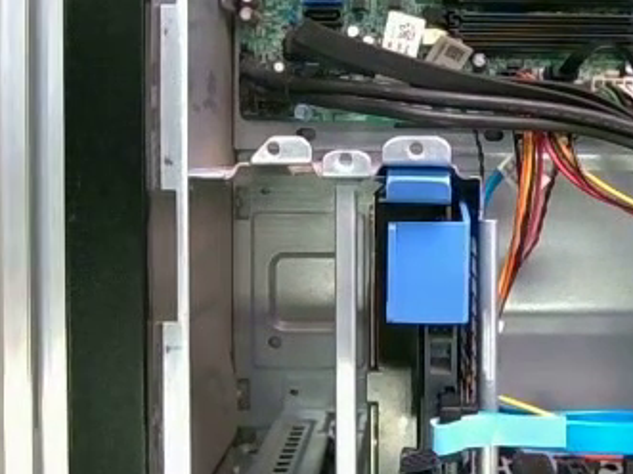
<question>Distance, the surface at (x=197, y=392) to the disk at pixel (x=436, y=289)?</question>
<answer>125 mm</answer>
<question>Is the surface at (x=14, y=452) out past 720 mm from the camera?</question>
<answer>no</answer>
<question>How far apart, point to point, are the surface at (x=178, y=169) and the surface at (x=155, y=343)?</question>
<answer>42 mm</answer>
<question>Tell me by how much the surface at (x=197, y=392) is farther from the camera than the surface at (x=171, y=436).</question>
<answer>92 mm</answer>
<question>how far away is the surface at (x=14, y=452) from the surface at (x=90, y=396)</question>
<answer>218 mm</answer>
<question>What distance separates the disk at pixel (x=436, y=289) from the camera?</question>
<answer>192 mm</answer>
